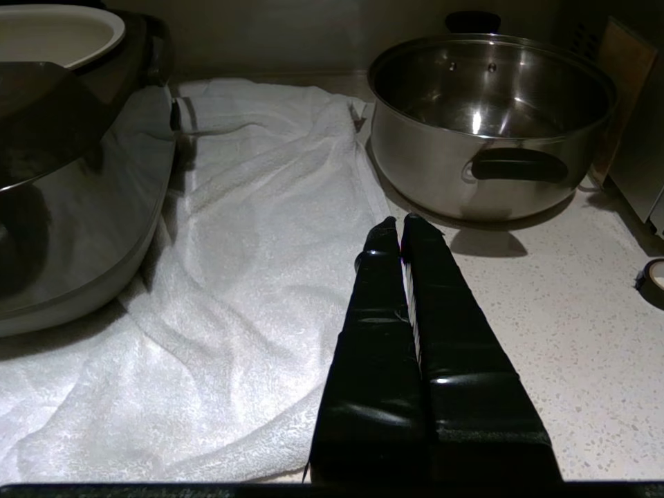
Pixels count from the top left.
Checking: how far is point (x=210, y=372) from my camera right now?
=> It's about 34.2 cm away.
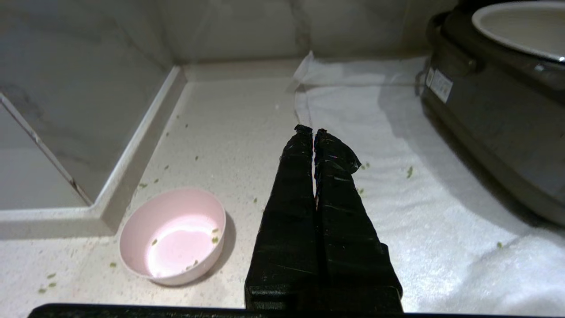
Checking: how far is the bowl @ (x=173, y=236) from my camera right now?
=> It's about 37.3 cm away.
